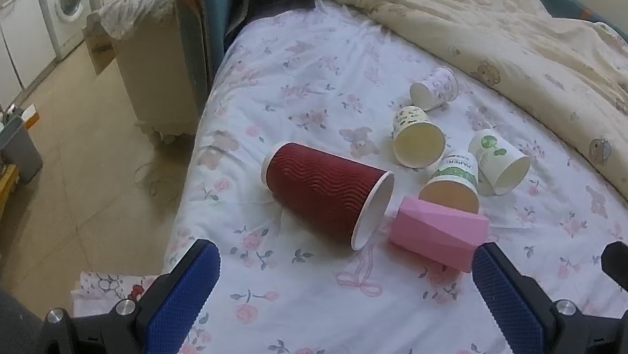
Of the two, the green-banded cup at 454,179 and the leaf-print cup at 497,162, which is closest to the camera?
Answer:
green-banded cup
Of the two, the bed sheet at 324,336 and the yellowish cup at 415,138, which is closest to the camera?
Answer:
bed sheet
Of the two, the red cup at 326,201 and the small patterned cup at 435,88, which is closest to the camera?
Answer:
red cup
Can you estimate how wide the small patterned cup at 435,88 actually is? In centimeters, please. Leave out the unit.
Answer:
5.6
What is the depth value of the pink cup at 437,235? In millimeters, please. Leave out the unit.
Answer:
278
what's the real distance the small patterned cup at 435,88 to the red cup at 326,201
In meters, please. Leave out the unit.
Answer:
0.303
